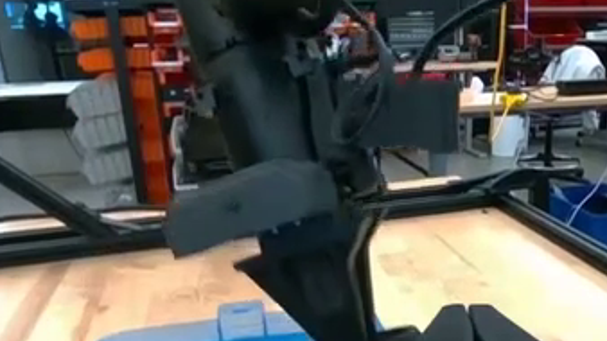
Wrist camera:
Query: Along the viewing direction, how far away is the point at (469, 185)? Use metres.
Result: 0.804m
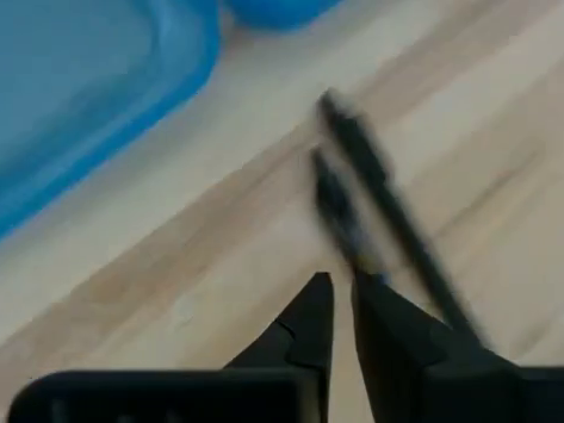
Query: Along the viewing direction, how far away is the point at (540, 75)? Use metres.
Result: 0.166m
